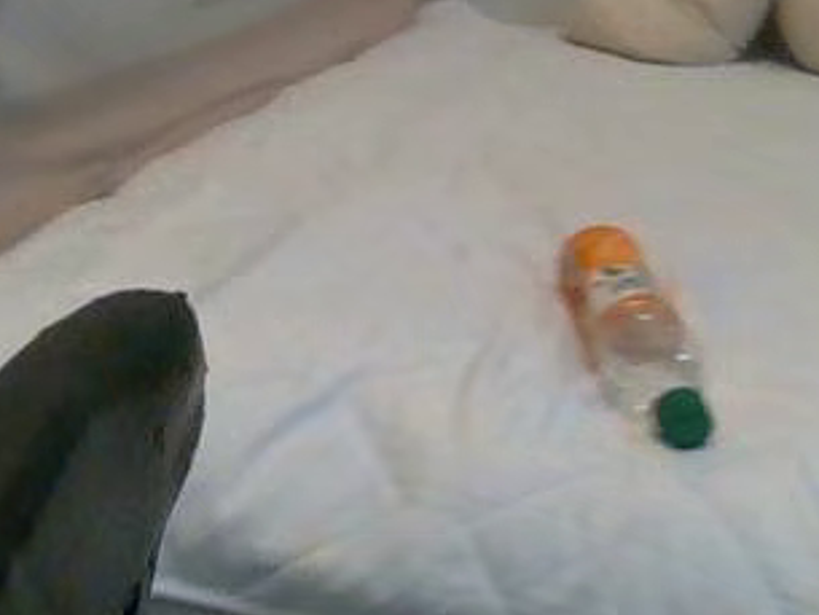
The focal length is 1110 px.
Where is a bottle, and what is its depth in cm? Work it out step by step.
Position in the image: (635, 337)
Edges: (590, 360), (681, 321)
Size in the image = √((681 − 590)² + (360 − 321)²) = 99 px
Physical size ≈ 5.6 cm
Distance from the camera = focal length × physical size / size in the image = 1110 × 5.6 / 99 = 62.8 cm
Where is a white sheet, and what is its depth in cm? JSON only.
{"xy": [420, 484], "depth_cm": 54.5}
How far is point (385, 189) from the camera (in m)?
0.86
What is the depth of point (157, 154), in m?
0.90
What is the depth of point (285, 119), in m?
1.00
